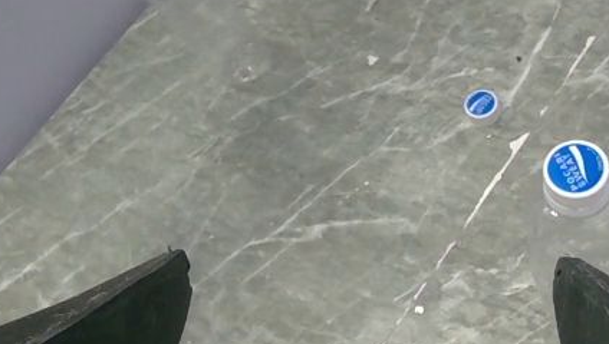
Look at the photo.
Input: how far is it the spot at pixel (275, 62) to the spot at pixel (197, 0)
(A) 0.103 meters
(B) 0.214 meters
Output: A
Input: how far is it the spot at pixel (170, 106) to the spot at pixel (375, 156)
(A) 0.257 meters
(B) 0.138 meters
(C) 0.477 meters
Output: A
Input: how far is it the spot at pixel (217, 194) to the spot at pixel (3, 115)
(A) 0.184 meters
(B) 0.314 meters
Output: B
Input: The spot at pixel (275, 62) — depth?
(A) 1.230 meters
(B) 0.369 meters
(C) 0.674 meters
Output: C
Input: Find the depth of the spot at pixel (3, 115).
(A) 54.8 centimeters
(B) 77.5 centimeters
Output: B
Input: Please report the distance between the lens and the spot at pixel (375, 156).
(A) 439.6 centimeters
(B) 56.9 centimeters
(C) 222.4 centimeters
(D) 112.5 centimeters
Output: B
